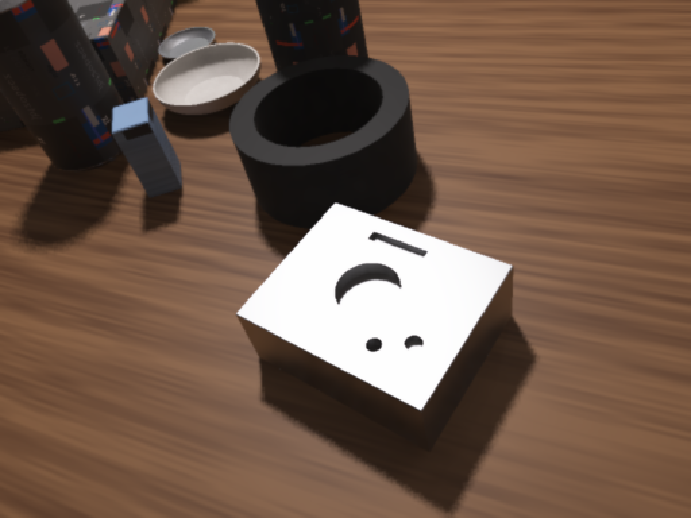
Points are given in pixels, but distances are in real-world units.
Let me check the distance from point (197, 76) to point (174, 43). 0.077 meters
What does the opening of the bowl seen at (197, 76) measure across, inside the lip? 0.081 meters
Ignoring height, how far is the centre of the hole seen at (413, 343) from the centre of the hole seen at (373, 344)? 0.016 meters
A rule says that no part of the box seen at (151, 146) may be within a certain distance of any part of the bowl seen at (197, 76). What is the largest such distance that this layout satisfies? 0.038 meters
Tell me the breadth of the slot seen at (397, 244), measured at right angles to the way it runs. 0.006 meters
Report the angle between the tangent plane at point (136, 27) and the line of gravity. 0°
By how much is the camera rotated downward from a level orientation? 47°
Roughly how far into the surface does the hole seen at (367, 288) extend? 0.008 meters
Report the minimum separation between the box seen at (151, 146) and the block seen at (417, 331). 0.134 meters
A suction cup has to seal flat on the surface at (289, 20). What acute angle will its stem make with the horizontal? 0°
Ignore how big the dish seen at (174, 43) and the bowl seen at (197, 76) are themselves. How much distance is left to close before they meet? 0.024 meters
